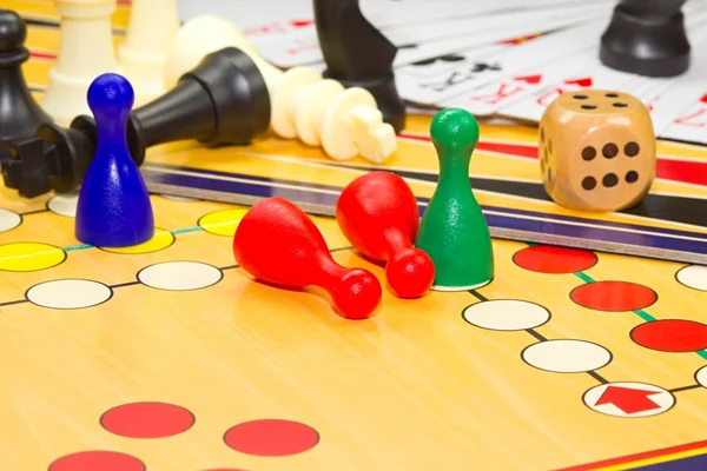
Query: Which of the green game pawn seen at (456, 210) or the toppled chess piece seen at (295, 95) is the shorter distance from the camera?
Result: The green game pawn.
